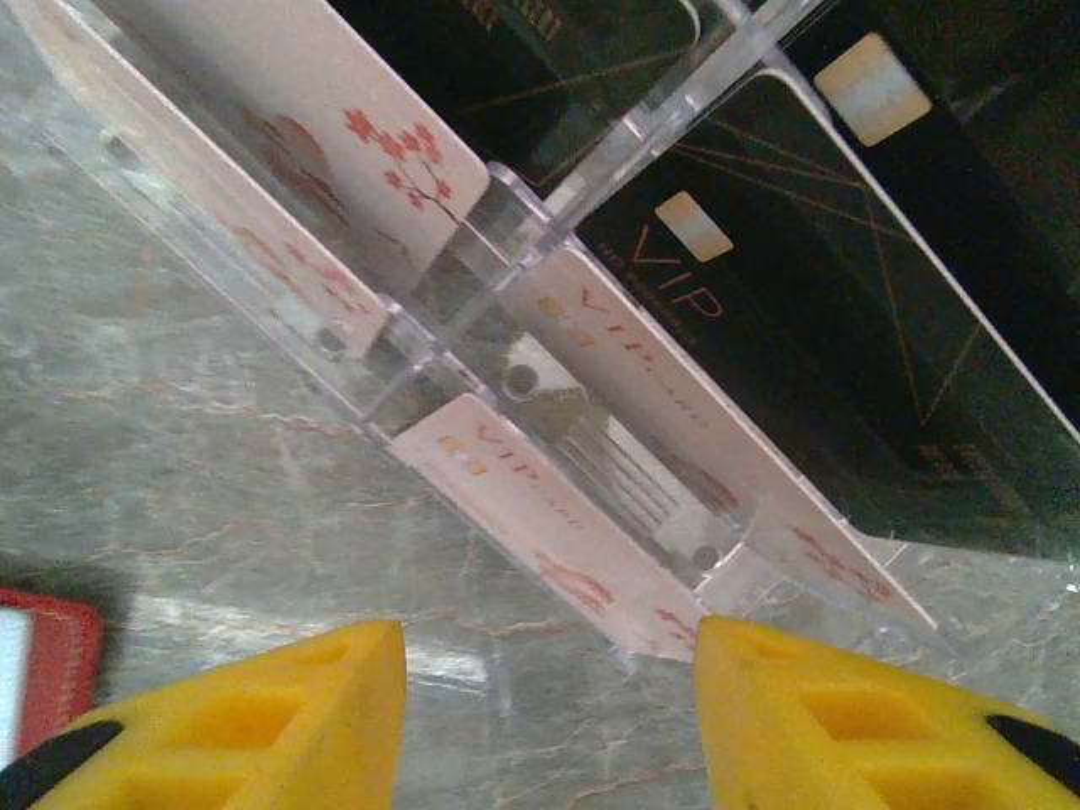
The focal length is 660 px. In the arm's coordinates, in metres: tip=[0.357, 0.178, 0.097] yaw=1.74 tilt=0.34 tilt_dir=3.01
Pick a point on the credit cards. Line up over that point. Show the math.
Credit cards: at (540, 508)
Spot straight below the gripper: (523, 526)
Error right in the picture: about 0.004 m
Error up in the picture: about 0.006 m
Picture right, in the arm's axes = (cos(yaw), sin(yaw)) = (cos(1.74), sin(1.74)) = (-0.168, 0.986)
Picture up, in the arm's axes = (-sin(yaw), cos(yaw)) = (-0.986, -0.168)
Move = error right * picture right + error up * picture up = 0.004 * (-0.168, 0.986) + 0.006 * (-0.986, -0.168) = (-0.007, 0.003) m
New position = tip + move = (0.357, 0.178) + (-0.007, 0.003) = (0.350, 0.181) m
Distance to move = sqrt((-0.007)^2 + 0.003^2) = 0.008 m
Lined up already (within 0.02 m)? 0.008 < 0.02, so yes
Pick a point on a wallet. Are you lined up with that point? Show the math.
Wallet: at (43, 667)
Spot straight below the gripper: (523, 526)
Error right in the picture: about -0.114 m
Error up in the picture: about -0.037 m
Picture right, in the arm's axes = (cos(yaw), sin(yaw)) = (cos(1.74), sin(1.74)) = (-0.168, 0.986)
Picture up, in the arm's axes = (-sin(yaw), cos(yaw)) = (-0.986, -0.168)
Move = error right * picture right + error up * picture up = -0.114 * (-0.168, 0.986) + (-0.037) * (-0.986, -0.168) = (0.056, -0.106) m
New position = tip + move = (0.357, 0.178) + (0.056, -0.106) = (0.413, 0.072) m
Distance to move = sqrt(0.056^2 + (-0.106)^2) = 0.120 m
Lined up (within 0.02 m)? 0.120 >= 0.02, so no
